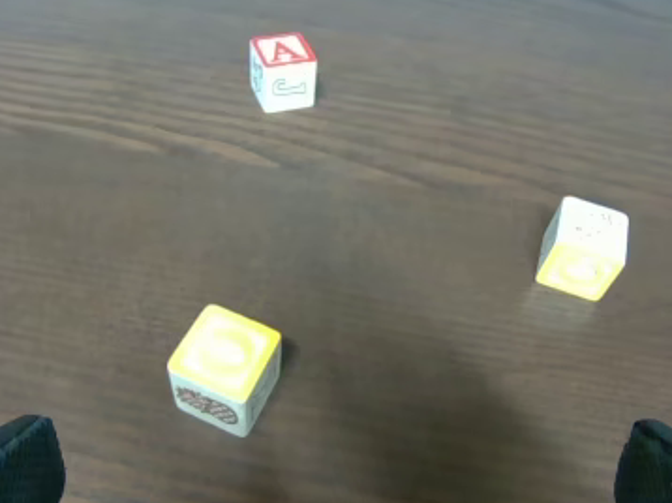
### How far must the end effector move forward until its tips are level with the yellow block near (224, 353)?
3.8 inches

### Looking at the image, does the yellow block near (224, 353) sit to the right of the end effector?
no

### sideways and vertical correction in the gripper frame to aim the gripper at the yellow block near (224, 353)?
left 1.4 inches; down 2.2 inches

